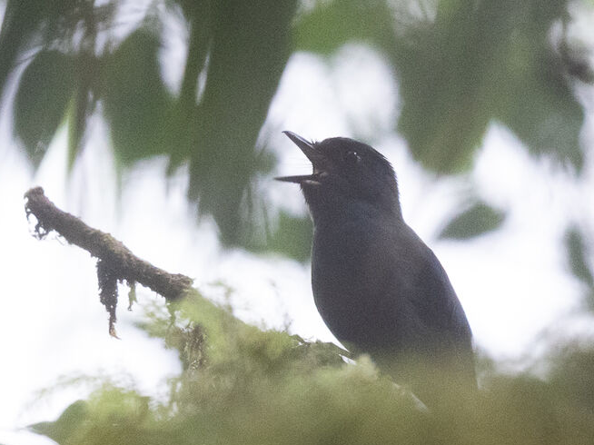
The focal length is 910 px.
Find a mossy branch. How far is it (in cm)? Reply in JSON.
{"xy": [104, 253], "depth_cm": 29.2}
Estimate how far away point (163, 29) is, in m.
0.202
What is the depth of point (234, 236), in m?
0.195
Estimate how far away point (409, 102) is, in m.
0.192
